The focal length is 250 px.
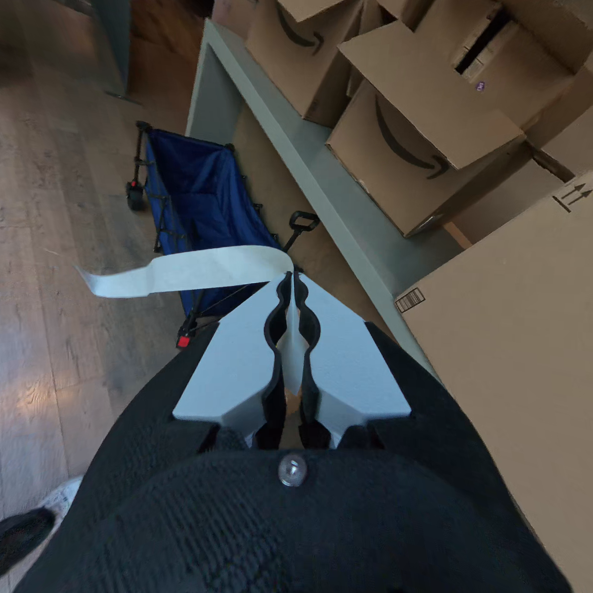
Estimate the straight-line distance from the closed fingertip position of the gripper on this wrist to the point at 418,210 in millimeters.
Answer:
938

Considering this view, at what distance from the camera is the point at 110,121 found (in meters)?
2.02

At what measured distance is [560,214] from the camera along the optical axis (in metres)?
0.43

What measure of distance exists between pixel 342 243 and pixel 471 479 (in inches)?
31.33

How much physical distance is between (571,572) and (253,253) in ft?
2.69

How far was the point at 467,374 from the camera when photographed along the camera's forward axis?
563 mm

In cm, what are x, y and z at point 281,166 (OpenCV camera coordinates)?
(-8.2, -72.0, 138.2)

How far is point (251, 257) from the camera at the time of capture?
16.2 cm

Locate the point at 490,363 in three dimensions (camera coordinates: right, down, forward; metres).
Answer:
(0.410, 0.141, 0.527)

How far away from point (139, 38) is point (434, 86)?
404.5cm

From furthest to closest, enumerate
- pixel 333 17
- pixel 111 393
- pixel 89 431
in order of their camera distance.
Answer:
pixel 111 393 → pixel 89 431 → pixel 333 17

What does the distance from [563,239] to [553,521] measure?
1.734 feet

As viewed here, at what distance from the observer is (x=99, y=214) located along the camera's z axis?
155.7cm

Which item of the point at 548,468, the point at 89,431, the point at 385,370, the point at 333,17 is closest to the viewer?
the point at 385,370

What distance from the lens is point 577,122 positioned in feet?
4.35

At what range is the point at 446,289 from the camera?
583mm

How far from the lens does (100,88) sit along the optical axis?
216.7cm

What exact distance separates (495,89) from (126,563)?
1.14 m

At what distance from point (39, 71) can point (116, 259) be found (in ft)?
6.02

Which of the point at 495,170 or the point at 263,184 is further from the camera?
the point at 263,184

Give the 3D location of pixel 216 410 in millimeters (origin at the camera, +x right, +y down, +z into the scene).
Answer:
(-21, 30, 65)

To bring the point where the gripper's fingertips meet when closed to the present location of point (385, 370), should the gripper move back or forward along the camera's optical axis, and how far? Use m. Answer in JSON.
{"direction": "back", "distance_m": 0.077}

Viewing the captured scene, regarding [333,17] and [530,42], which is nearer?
[530,42]

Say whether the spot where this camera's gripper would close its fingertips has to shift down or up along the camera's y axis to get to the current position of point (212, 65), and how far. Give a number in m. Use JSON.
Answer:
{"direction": "up", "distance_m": 1.203}

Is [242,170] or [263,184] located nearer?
[263,184]

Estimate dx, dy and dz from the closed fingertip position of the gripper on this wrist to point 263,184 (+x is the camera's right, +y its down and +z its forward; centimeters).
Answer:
(-19.7, -66.8, 136.4)

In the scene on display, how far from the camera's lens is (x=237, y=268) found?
165mm
